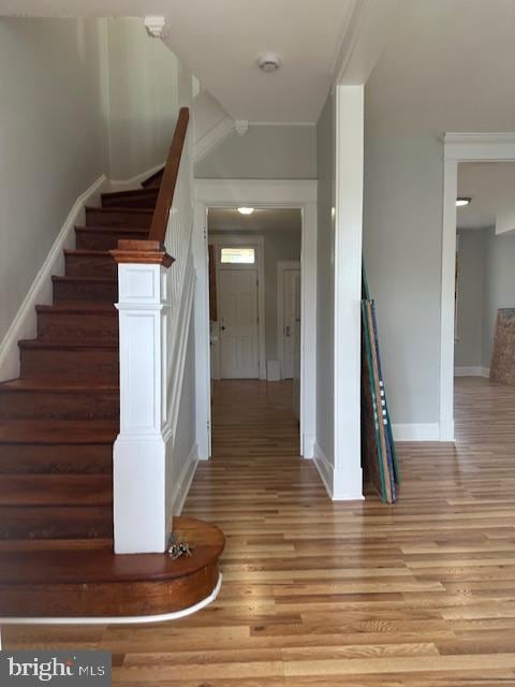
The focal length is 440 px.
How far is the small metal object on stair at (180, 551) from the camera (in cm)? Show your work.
Edges: (167, 551), (193, 550)
Physical size ≈ 10.1 cm
Apparent size = √((193 − 167)² + (551 − 550)²) = 26 px
Distance = focal length × physical size / apparent size = 440 × 10.1 / 26 = 170.9 cm
